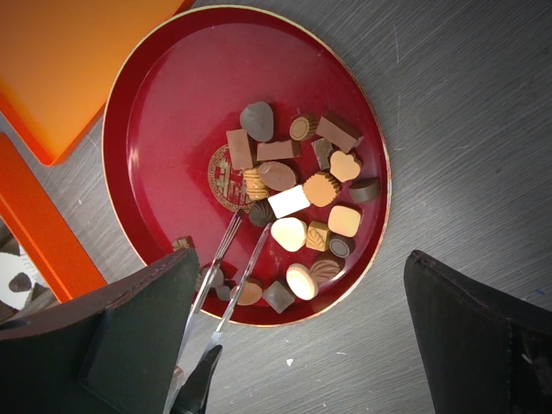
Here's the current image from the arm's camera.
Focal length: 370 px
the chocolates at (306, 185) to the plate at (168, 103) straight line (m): 0.17
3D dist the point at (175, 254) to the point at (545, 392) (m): 0.11
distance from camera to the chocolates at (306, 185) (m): 0.32
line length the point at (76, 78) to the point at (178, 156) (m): 0.15
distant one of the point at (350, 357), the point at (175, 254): point at (350, 357)
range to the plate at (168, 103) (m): 0.38
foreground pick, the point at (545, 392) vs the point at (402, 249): point at (545, 392)
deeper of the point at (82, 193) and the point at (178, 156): point at (82, 193)
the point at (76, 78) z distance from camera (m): 0.43
